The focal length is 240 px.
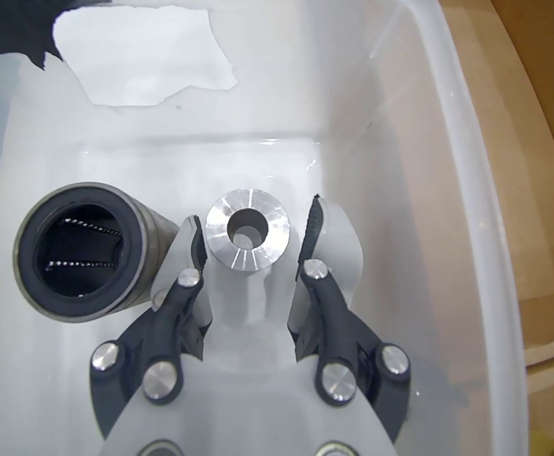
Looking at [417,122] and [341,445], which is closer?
[341,445]

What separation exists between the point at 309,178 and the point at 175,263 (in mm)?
110

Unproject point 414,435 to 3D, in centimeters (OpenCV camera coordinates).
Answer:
(5.3, 8.0, 9.3)

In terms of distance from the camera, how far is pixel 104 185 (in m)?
0.085

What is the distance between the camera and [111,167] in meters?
0.155

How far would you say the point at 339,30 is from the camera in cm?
9.5

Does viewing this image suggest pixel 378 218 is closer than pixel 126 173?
Yes

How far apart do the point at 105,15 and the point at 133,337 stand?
0.117 m

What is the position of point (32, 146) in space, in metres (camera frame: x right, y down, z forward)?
(-0.147, -0.049, 0.124)

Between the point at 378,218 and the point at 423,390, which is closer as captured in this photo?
the point at 423,390

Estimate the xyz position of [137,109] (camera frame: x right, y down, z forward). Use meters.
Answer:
(-0.082, -0.069, 0.128)

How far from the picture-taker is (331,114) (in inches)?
5.83

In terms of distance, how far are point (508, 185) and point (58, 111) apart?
0.312m

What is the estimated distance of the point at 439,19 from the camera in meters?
0.079

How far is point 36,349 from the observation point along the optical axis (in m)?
0.127

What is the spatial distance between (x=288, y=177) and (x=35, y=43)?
0.144 meters

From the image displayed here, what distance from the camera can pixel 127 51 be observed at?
92mm

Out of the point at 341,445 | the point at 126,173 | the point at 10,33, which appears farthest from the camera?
the point at 126,173

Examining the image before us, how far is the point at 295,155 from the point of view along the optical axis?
17.1 cm

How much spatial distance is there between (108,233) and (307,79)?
0.127 metres

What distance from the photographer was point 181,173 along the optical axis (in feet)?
0.524

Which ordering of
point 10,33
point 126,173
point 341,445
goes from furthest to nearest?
point 126,173
point 10,33
point 341,445

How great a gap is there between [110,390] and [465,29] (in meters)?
0.348
